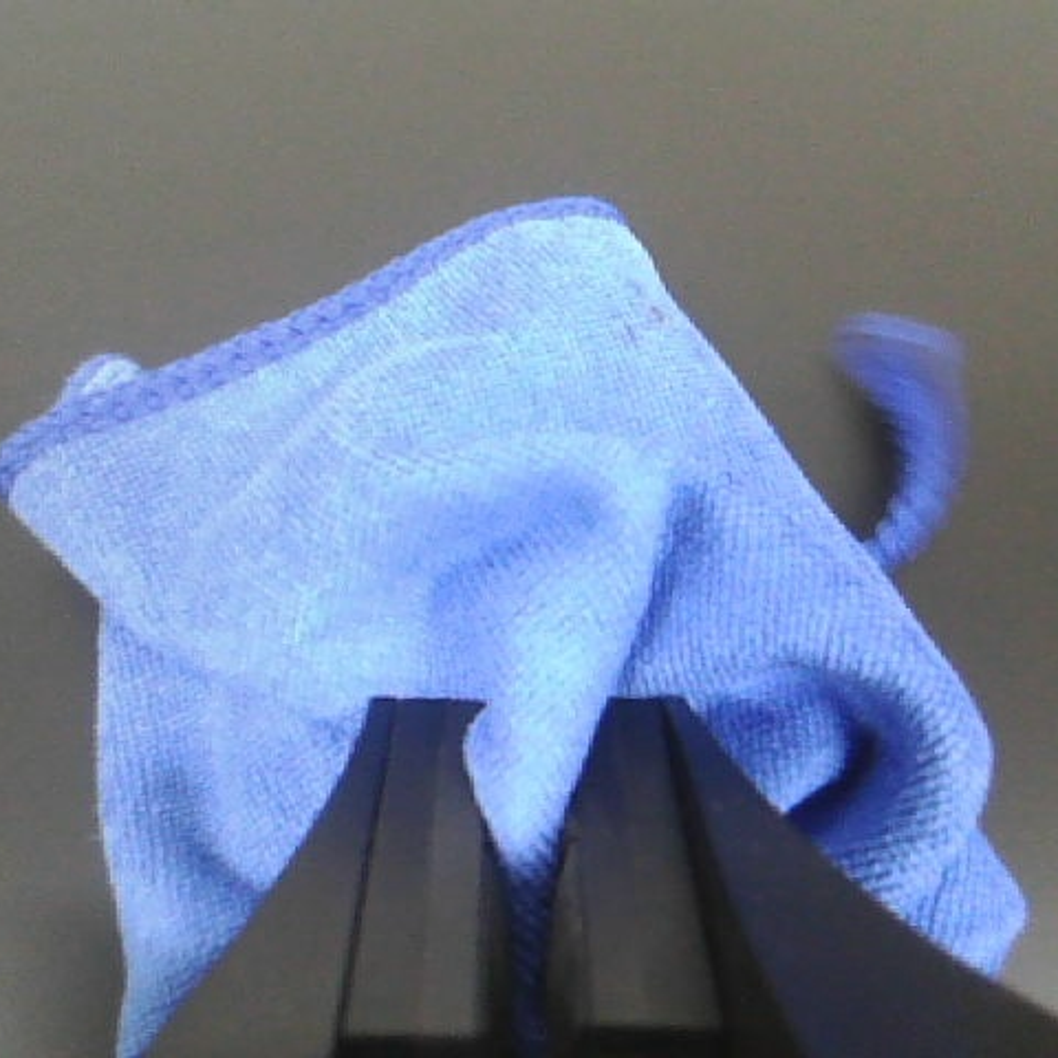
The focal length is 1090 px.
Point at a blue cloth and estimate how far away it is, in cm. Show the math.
Location: (488, 571)
Edge pixels: (100, 667), (888, 574)
Apparent size = sqrt((888 - 100)**2 + (667 - 574)**2) = 793 px
True size ~ 10.5 cm
Distance from the camera = focal length * true size / apparent size = 1090 * 10.5 / 793 = 14.4 cm
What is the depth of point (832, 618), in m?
0.137
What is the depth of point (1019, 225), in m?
0.190
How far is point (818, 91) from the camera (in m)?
0.203
